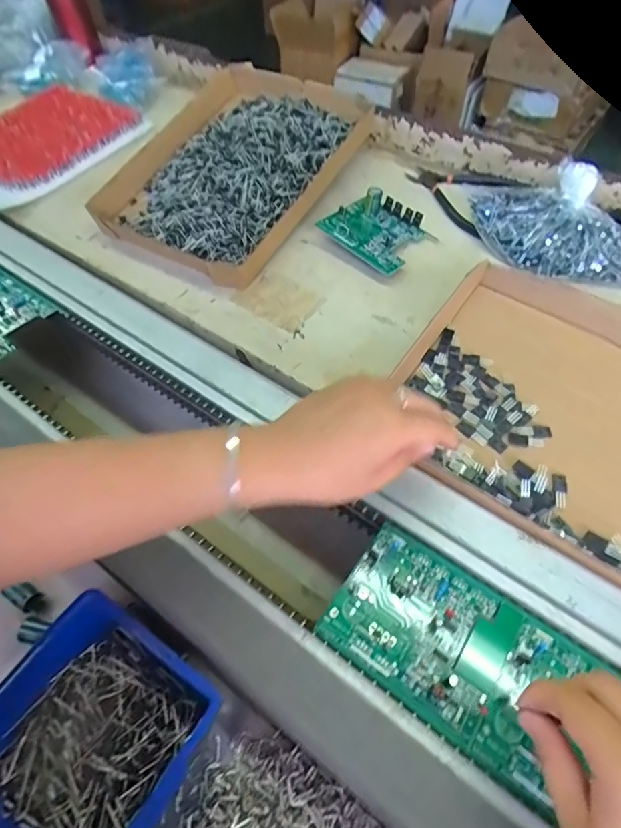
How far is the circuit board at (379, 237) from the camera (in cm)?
52.2
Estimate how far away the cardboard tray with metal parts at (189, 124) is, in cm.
57.7
